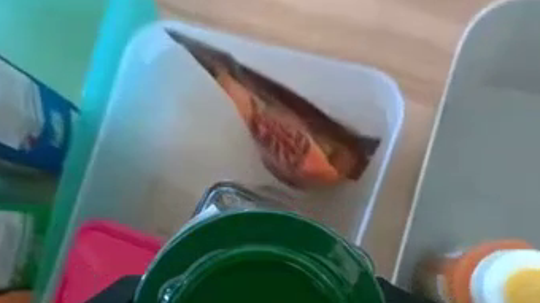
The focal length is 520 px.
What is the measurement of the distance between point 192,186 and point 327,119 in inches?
5.68

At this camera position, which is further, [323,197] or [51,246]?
[323,197]

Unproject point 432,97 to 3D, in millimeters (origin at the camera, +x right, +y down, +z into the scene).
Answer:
(83, -27, 285)

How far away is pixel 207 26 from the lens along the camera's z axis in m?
0.311

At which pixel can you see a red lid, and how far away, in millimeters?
(110, 262), 202 millimeters

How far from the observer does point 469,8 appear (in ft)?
0.972

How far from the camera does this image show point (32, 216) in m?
0.235

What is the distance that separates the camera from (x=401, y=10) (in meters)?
0.300

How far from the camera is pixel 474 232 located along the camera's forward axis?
10.49 inches

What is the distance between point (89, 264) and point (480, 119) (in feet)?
0.668

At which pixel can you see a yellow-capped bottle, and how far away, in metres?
(505, 284), 0.169 metres

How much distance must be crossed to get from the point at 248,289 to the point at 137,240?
0.130 metres

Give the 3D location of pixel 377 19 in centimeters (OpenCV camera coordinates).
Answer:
(5.7, -7.1, 30.0)

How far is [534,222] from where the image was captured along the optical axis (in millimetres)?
264

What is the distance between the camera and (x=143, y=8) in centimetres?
28.1

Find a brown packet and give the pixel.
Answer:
[283,126]

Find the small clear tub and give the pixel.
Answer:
[354,94]

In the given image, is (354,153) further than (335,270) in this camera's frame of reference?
Yes

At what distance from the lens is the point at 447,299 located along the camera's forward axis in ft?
0.667

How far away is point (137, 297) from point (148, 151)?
0.206 m
